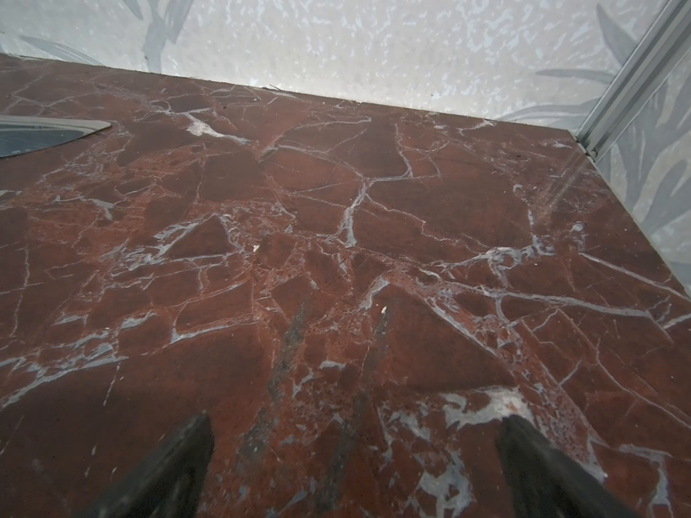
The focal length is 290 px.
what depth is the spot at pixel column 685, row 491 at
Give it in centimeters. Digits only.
14.7
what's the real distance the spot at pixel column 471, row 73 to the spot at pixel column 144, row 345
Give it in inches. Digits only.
17.2
